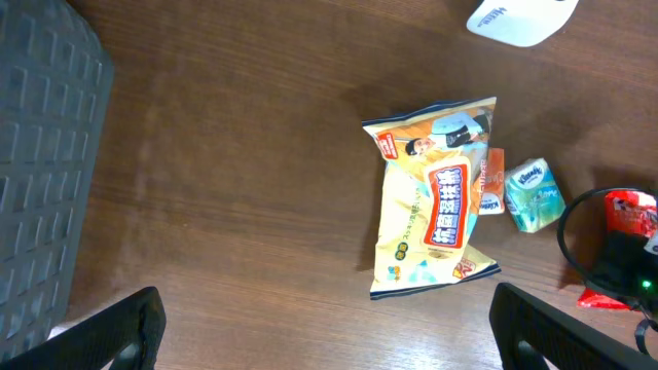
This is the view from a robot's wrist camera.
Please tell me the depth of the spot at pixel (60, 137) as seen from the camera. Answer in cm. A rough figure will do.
about 28 cm

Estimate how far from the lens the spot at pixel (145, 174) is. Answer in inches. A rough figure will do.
about 14 in

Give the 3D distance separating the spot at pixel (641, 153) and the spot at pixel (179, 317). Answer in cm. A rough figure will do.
about 60 cm

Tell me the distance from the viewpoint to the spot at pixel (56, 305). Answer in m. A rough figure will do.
about 0.33 m

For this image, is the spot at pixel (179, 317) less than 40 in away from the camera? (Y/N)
Y

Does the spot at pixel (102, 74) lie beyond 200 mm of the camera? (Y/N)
Y

